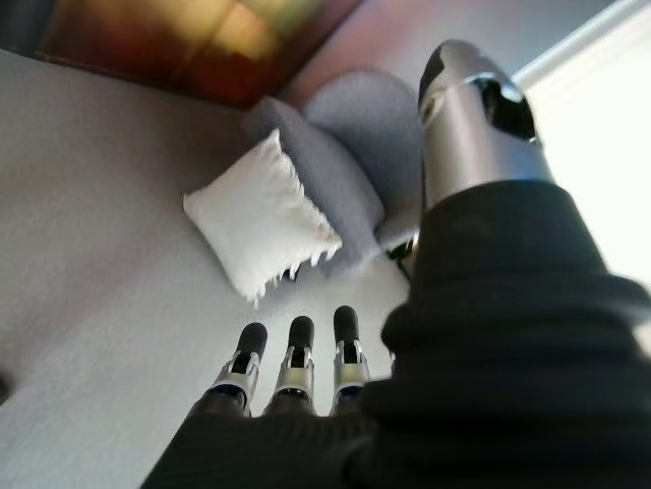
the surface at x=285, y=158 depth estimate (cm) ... 92.2
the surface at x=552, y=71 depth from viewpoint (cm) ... 179.6
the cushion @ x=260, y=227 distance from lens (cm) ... 89.3
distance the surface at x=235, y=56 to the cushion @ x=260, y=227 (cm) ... 95.9
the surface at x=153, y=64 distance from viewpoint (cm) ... 118.4
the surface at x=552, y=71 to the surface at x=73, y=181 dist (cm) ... 236.8
